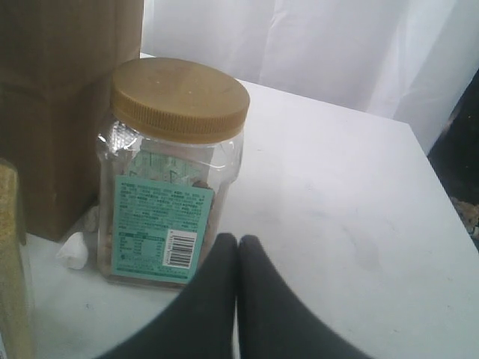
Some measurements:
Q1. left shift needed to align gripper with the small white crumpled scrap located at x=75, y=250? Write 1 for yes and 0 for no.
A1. 1

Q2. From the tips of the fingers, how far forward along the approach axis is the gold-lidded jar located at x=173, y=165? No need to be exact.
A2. Approx. 12cm.

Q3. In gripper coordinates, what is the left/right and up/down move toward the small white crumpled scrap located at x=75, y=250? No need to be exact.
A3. Left: 13cm, down: 9cm.

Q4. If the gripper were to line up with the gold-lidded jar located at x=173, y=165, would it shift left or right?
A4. Left.

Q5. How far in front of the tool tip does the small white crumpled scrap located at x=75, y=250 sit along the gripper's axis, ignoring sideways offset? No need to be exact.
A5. Approx. 15cm.

